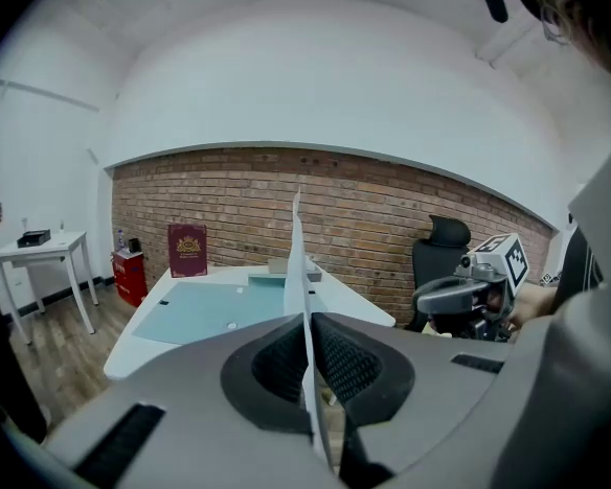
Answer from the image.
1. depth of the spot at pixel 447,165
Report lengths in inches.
It's 26.2 in away.
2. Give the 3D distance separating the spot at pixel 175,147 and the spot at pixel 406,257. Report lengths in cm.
My estimate is 171.4 cm.
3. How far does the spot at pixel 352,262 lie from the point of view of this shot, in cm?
96.2 cm, roughly.
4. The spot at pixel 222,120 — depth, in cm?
I'd say 72.8 cm.
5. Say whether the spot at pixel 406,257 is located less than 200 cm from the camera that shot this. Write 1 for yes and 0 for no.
1
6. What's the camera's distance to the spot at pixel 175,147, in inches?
About 30.8 in.
